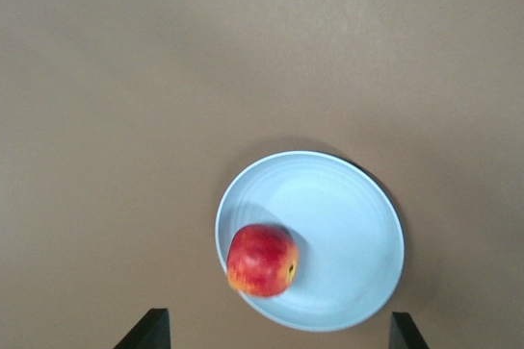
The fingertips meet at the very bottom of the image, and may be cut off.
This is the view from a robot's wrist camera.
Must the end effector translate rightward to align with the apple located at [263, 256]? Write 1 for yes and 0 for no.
0
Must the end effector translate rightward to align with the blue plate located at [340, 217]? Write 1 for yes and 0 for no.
1
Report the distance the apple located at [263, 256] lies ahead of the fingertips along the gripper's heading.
18.6 centimetres
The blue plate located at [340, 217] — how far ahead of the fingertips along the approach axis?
22.3 centimetres
